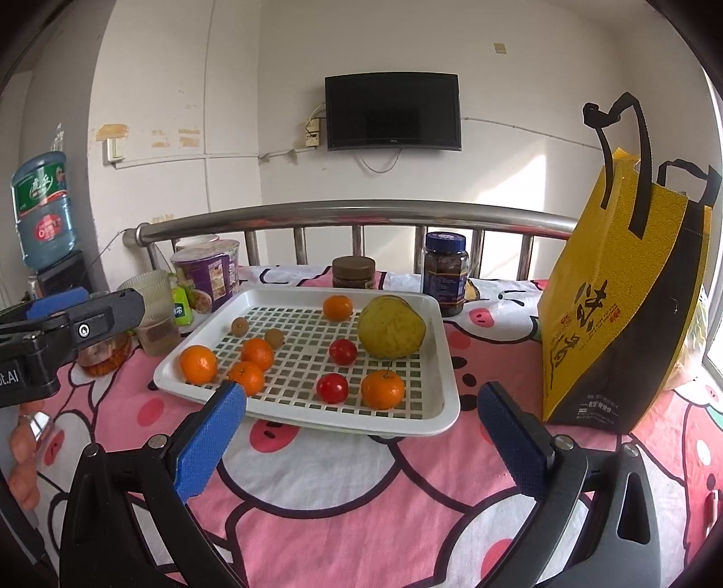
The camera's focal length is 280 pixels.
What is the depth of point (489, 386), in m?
0.100
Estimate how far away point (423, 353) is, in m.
0.314
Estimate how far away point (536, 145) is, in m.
1.208
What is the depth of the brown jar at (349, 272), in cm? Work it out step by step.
True size ≈ 6.6 cm
Opposite edges: (332, 272), (374, 272)
Apparent size = 374 − 332 = 42 px
Depth = focal length × true size / apparent size = 280 × 6.6 / 42 = 44.0 cm
